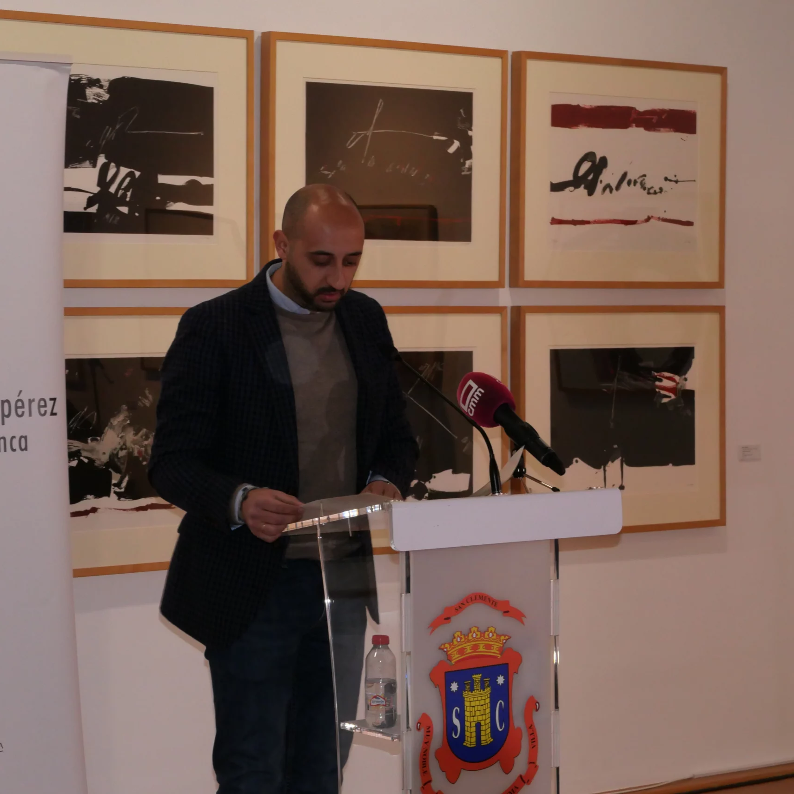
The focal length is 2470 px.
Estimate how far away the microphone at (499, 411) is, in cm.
470.0
